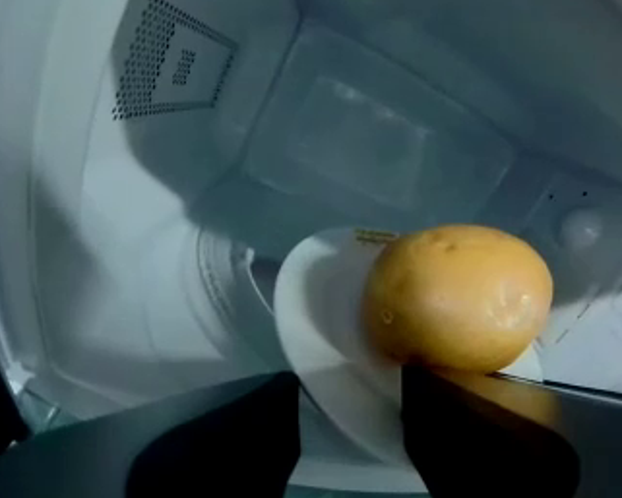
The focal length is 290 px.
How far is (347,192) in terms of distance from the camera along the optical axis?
1.039ft

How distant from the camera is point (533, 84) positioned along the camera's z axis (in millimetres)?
151

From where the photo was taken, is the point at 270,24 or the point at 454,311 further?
the point at 270,24

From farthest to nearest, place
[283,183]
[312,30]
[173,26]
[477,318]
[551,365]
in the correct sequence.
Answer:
[283,183], [312,30], [551,365], [173,26], [477,318]

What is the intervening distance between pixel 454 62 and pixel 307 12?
0.14 meters

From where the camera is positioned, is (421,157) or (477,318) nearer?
(477,318)

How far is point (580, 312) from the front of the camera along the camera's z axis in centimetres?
16.0

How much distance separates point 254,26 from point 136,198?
155 mm

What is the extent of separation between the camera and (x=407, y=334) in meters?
0.09

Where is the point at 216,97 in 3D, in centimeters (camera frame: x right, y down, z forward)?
(-7.6, -11.6, 20.8)

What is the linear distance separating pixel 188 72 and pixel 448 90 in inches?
9.08

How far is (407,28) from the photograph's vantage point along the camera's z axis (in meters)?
0.18

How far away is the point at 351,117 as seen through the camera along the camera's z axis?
0.28 m

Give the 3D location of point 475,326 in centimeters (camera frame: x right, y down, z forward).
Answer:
(5.2, 2.6, 8.3)

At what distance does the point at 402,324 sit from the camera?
0.10 metres

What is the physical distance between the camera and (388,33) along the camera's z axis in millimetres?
199

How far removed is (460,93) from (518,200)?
0.13 metres
